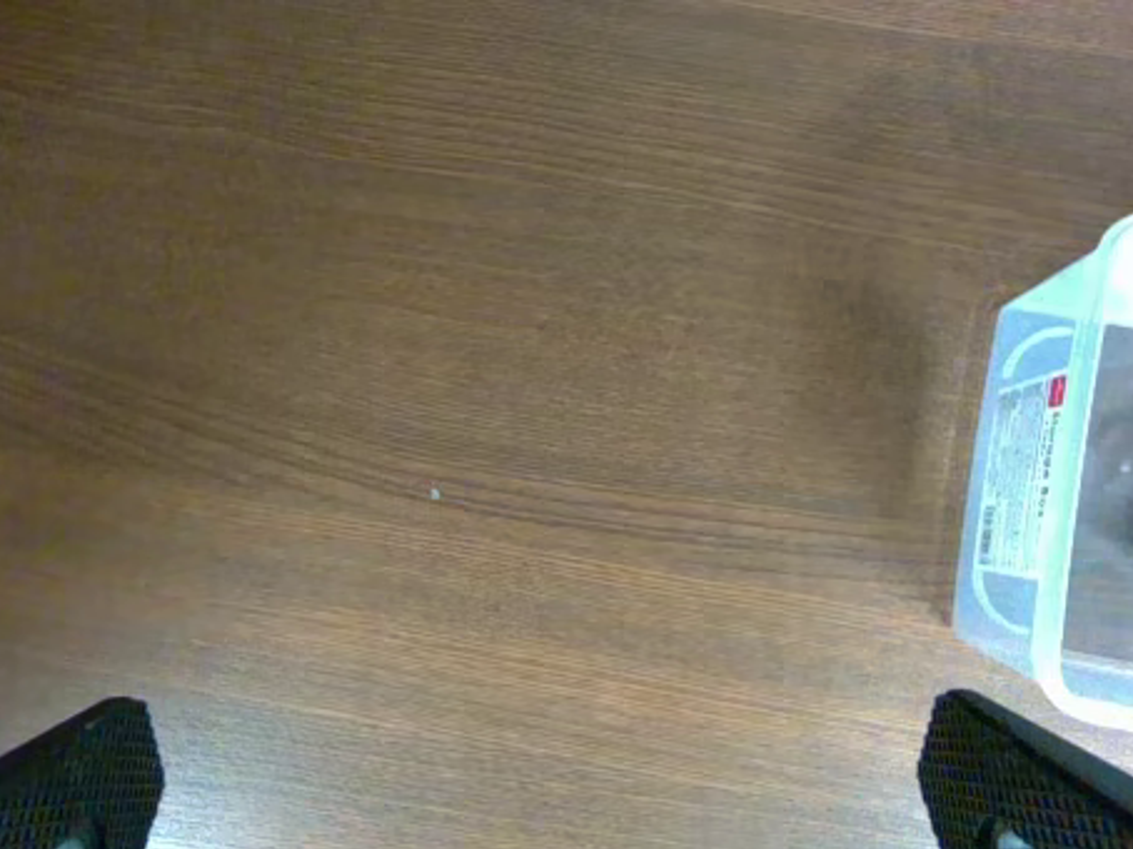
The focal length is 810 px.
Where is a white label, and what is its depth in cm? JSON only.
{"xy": [1029, 408], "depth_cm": 32.4}
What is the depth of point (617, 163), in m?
0.404
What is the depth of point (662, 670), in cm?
38.7
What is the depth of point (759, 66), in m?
0.404
